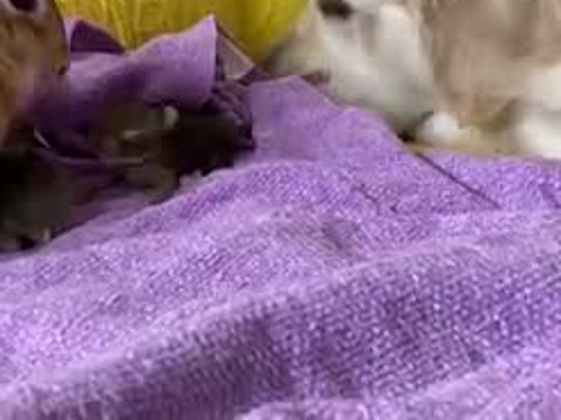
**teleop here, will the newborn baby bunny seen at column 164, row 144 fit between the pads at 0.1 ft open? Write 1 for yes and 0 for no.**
0

